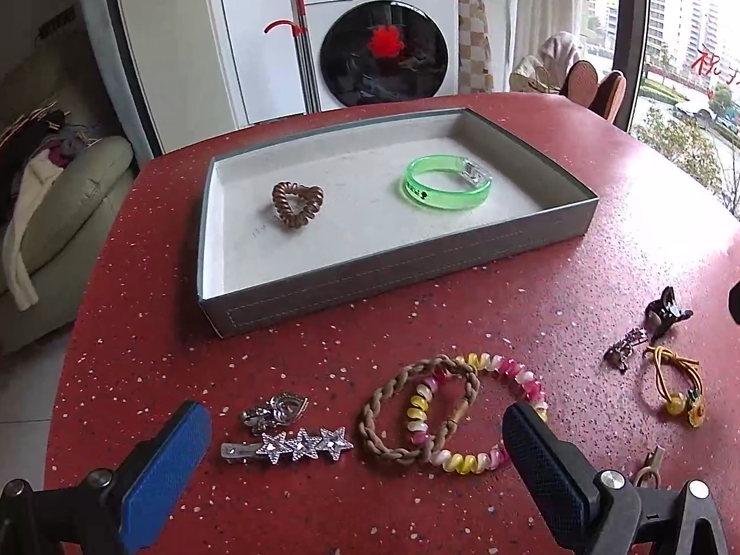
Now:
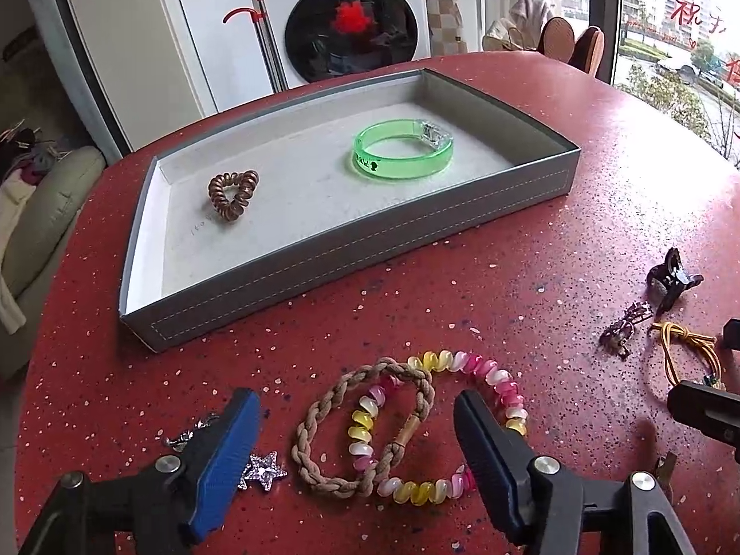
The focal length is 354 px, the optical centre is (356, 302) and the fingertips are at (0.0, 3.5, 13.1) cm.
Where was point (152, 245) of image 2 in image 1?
[217, 241]
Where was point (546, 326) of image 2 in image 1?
[562, 341]
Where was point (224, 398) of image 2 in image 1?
[292, 382]
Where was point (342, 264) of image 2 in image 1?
[398, 278]
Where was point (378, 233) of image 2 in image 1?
[429, 255]
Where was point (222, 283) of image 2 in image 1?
[299, 282]
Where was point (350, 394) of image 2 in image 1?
[408, 382]
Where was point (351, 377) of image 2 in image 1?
[411, 368]
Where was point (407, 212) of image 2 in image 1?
[458, 239]
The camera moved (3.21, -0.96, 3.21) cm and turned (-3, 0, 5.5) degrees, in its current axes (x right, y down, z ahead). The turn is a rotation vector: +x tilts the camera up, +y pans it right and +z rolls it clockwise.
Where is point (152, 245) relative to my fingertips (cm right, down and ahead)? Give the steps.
In image 1: (217, 241)
Lens distortion: too large to triangulate
Depth ≈ 21.9 cm
Right of the camera ≈ -14.4 cm
Down from the camera ≈ -4.0 cm
Offset = (right, down, depth) − fingertips = (-14.4, -4.0, 21.9) − (0.0, 3.5, 13.1) = (-14.4, -7.5, 8.8) cm
Is that point where the fingertips would close? no
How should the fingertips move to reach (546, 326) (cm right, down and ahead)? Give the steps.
In image 1: (562, 341)
Lens distortion: large, but it has little effect on this depth
Corrected for the turn = (562, 341) rotated by (3, 0, -5.5) degrees = (563, 303)
Disparity in y = 303 − 326 = -23 px
Pixels from centre = 303 − 302 = 1 px
Depth = (focal length × move down − pixels from centre × move ahead) ÷ disparity = (354 × (-0.96) − 1 × 3.21) ÷ (-23) = (-339.84 − 3.21) ÷ (-23) = -343.05 ÷ (-23) = 14.9 cm
Right of the camera ≈ 8.9 cm
Down from the camera ≈ 1.1 cm
Offset = (right, down, depth) − fingertips = (8.9, 1.1, 14.9) − (0.0, 3.5, 13.1) = (8.9, -2.4, 1.8) cm
Is that point where the fingertips would close? no
